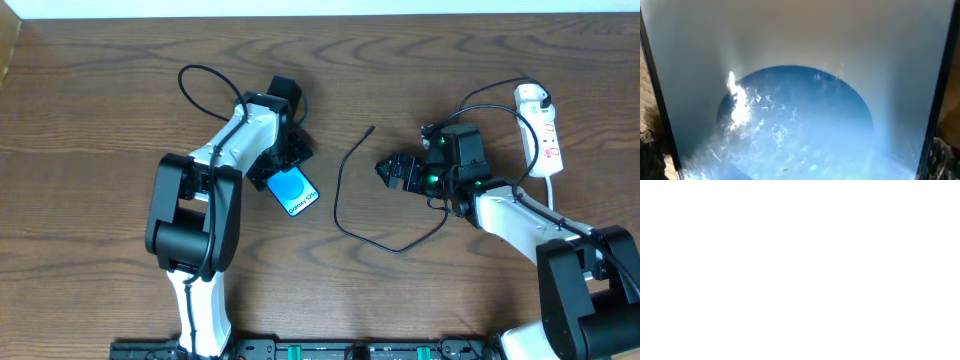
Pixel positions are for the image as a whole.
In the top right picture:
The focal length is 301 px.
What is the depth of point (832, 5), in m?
0.067
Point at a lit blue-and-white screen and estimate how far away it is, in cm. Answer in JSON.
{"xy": [797, 34], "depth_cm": 7.0}
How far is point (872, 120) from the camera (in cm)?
8.0
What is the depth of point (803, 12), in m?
0.068
